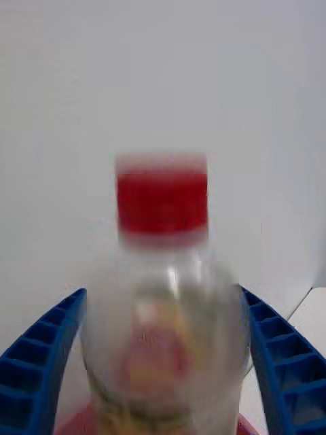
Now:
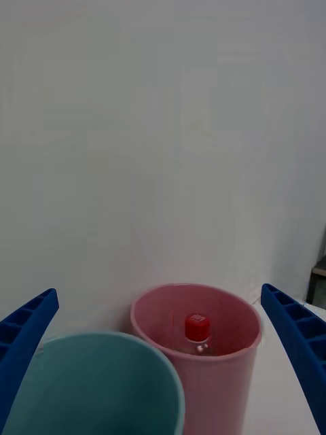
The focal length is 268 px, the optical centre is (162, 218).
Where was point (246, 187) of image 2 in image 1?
[271, 160]
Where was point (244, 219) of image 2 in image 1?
[272, 211]
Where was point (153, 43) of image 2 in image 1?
out of view
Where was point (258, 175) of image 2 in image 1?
[292, 133]
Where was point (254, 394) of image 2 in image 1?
out of view
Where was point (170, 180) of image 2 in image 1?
[76, 196]
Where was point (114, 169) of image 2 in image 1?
out of view
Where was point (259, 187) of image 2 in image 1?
[296, 153]
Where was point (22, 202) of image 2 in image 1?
out of view
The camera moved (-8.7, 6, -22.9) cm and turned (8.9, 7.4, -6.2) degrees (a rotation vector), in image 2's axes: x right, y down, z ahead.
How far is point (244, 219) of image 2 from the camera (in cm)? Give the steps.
Match in image 1: (272, 211)
Lens distortion: small
Corrected for the turn = (272, 211) rotated by (-8.9, -7.4, 6.2) degrees = (232, 262)
Disparity in y = 262 − 219 = 43 px
Pixels from centre = 262 − 218 = 44 px
Depth = (focal length × move down − pixels from centre × move ahead) / disparity = (268 × 6 − 44 × (-22.9)) / 43 = (1608 − (-1007.6)) / 43 = 2615.6 / 43 = 60.8 cm
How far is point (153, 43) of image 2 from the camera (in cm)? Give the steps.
Match in image 1: out of view, so can't triangulate
Depth ≈ 31.5 cm
